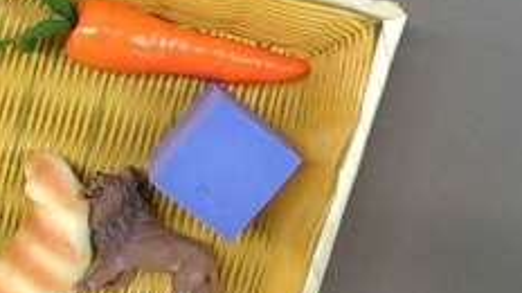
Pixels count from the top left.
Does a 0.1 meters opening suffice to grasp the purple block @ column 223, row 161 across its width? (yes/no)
Yes.
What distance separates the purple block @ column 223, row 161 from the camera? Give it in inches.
Approximately 19.2 inches.
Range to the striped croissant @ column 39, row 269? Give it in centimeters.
Approximately 52.4 centimeters.
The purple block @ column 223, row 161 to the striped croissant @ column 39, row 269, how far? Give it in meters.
Approximately 0.132 meters.
